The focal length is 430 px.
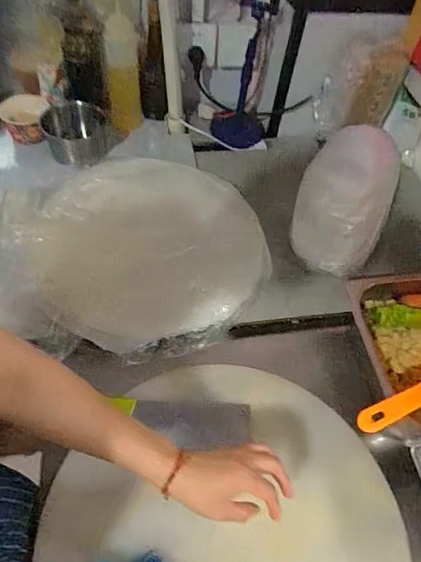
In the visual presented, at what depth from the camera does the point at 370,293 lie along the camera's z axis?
729 millimetres

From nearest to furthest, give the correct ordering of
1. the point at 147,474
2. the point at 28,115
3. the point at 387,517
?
the point at 147,474 < the point at 387,517 < the point at 28,115

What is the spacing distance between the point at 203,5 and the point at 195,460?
875mm

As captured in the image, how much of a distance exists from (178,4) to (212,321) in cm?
63.8

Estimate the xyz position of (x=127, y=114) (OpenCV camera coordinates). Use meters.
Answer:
(-0.181, -0.366, 0.952)

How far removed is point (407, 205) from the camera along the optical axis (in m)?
1.008

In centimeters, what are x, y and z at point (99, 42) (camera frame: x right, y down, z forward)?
(-22.1, -47.4, 86.3)

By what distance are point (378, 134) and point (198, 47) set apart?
475 mm

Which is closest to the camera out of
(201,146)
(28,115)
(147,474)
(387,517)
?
(147,474)

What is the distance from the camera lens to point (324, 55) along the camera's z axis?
872mm

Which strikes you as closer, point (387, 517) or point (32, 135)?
point (387, 517)

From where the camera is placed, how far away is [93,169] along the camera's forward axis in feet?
2.758

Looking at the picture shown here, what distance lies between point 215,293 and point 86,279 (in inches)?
8.09

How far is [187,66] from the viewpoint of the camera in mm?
970

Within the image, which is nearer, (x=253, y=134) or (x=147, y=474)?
(x=147, y=474)

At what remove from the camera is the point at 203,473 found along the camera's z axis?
466 millimetres

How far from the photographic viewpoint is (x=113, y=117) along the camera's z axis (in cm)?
94.7

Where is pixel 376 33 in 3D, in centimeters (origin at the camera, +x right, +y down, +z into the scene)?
(30.8, -46.0, 80.7)

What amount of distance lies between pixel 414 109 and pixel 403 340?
0.524 m

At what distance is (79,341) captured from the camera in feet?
2.170

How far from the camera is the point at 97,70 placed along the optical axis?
2.931 ft

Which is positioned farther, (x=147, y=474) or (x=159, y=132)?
(x=159, y=132)

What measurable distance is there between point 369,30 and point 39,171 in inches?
28.51
